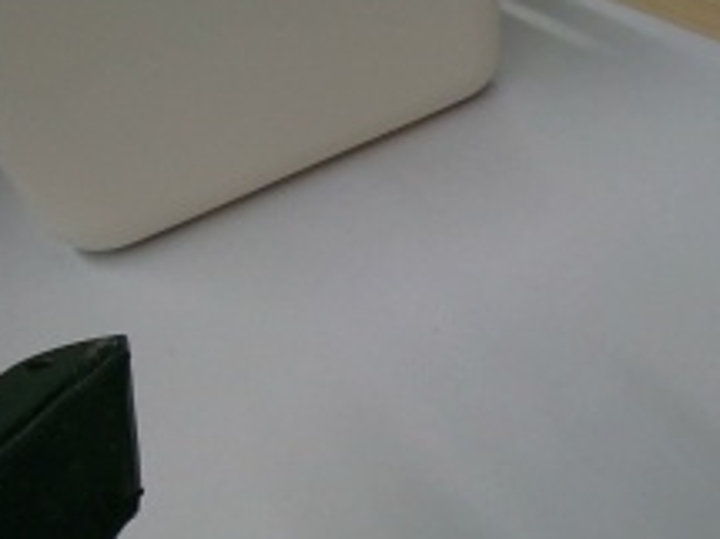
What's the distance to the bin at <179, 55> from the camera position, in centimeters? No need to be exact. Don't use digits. Twenty-nine centimetres.
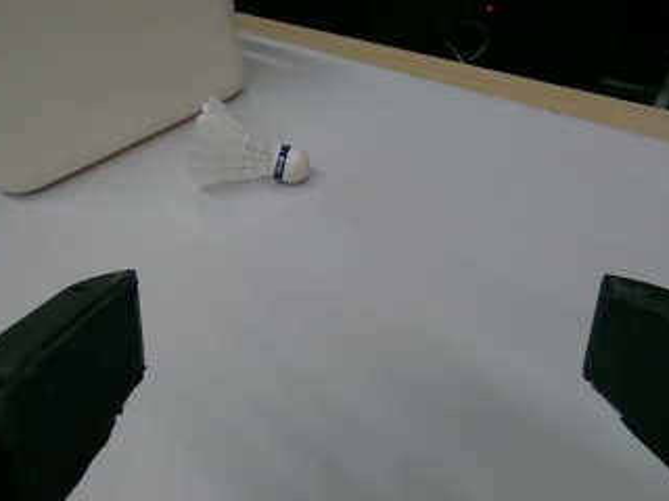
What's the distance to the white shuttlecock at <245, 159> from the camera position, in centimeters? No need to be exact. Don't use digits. Thirty-two centimetres.
